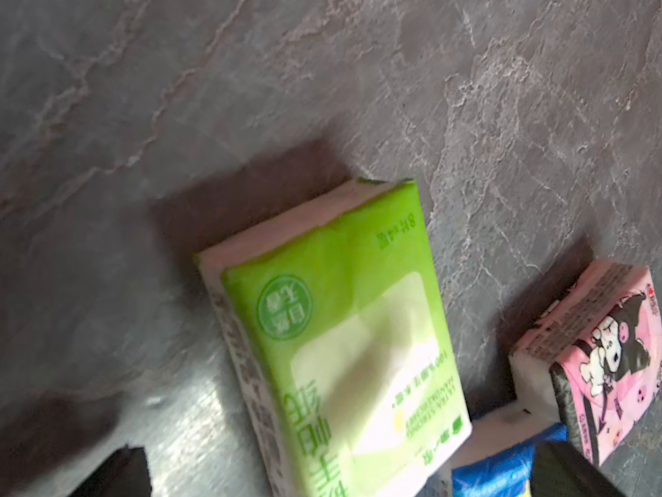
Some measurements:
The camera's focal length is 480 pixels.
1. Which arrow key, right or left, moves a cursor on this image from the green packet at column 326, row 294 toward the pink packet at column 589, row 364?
right
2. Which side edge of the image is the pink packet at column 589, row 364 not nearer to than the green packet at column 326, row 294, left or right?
left
